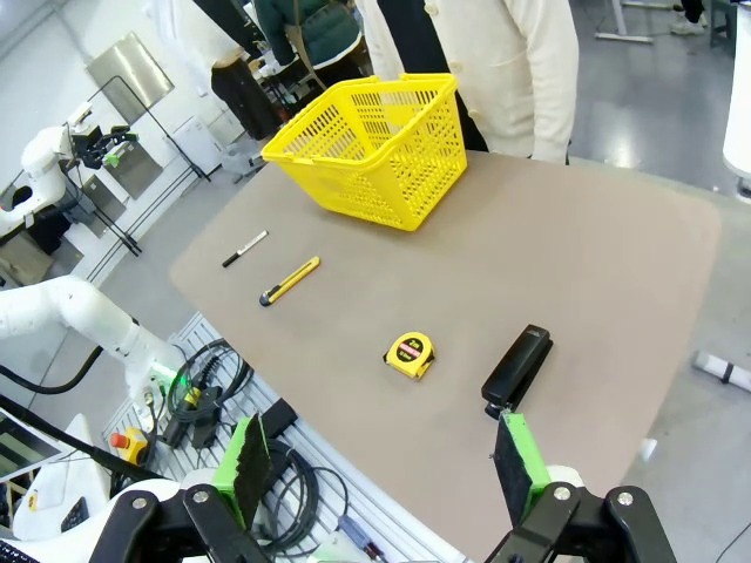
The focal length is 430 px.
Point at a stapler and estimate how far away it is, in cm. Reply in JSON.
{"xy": [516, 365], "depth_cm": 46.4}
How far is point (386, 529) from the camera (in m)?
0.590
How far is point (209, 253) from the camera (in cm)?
107.0
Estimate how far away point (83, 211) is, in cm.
349.2
